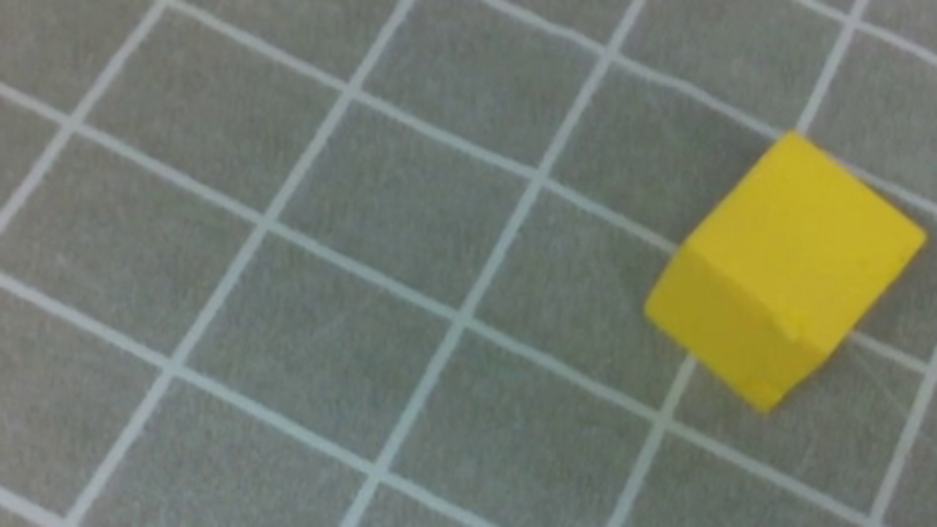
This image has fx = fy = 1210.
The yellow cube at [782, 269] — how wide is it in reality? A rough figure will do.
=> Around 5cm across.
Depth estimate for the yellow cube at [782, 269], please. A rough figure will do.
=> About 23cm from the camera.
